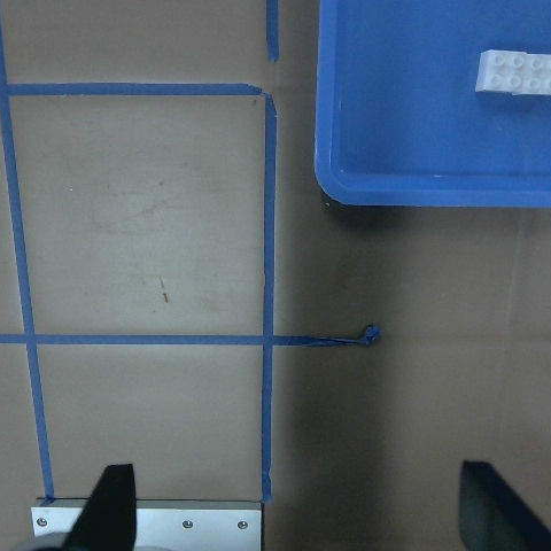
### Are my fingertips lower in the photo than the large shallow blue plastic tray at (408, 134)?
yes

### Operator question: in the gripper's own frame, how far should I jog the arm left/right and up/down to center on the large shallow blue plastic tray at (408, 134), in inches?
4.7 to the right and 5.9 up

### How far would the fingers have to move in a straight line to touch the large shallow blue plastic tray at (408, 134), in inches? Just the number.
15.4

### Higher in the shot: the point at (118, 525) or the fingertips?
the fingertips

